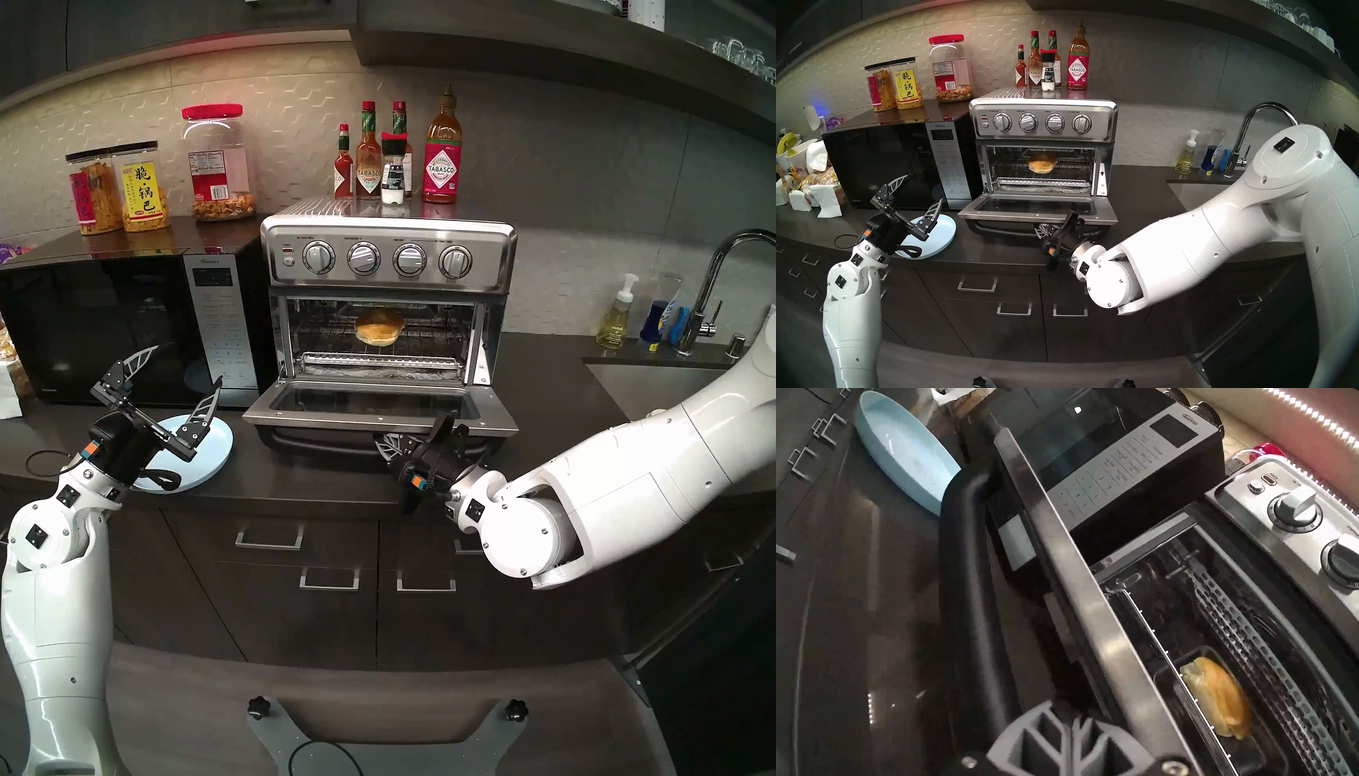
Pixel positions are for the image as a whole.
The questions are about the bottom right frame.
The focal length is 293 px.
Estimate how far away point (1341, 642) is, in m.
0.20
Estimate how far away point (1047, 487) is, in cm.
38.5
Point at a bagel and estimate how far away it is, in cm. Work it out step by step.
Location: (1218, 707)
Opposite edges: (1196, 658), (1245, 738)
Size in pixels = √((1245 - 1196)² + (738 - 658)²) = 94 px
Real size ≈ 9.3 cm
Depth = focal length × real size / size in pixels = 293 × 9.3 / 94 = 29.0 cm
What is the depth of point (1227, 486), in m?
0.29
